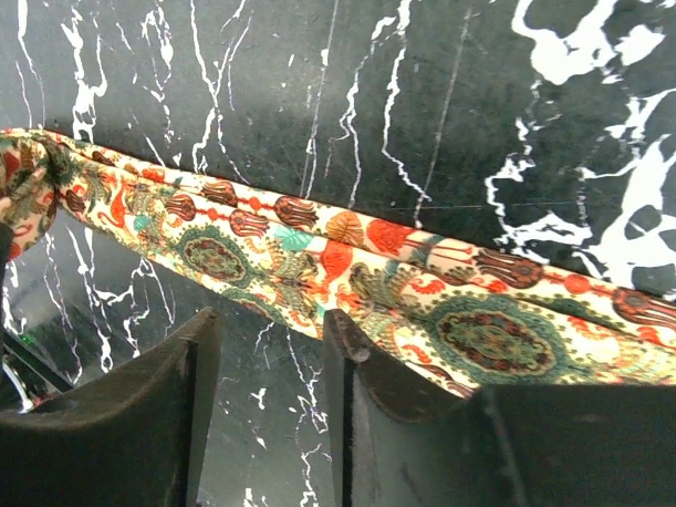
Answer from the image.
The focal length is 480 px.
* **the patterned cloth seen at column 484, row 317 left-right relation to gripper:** Right.
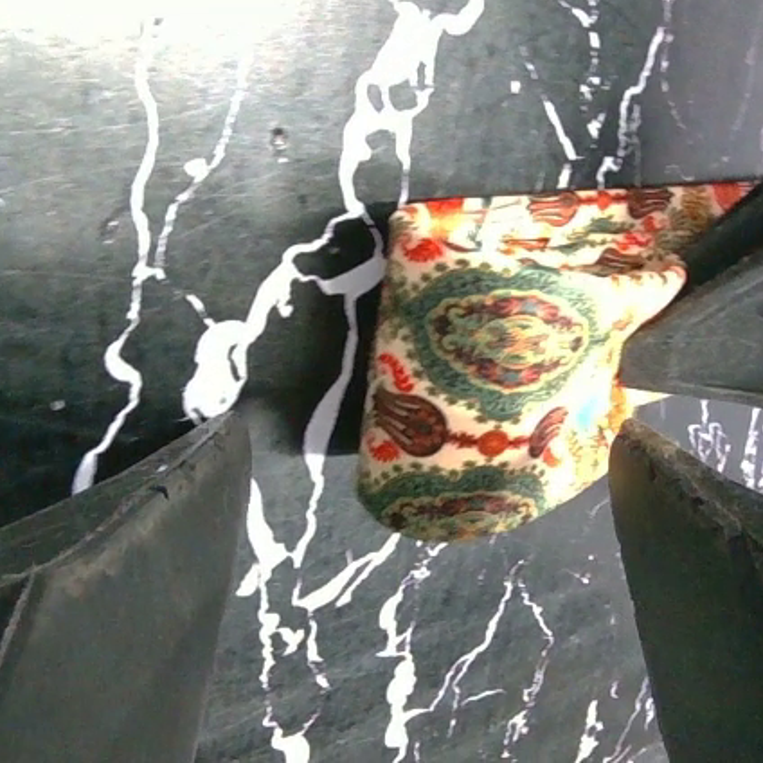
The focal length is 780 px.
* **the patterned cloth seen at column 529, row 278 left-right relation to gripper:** Right.
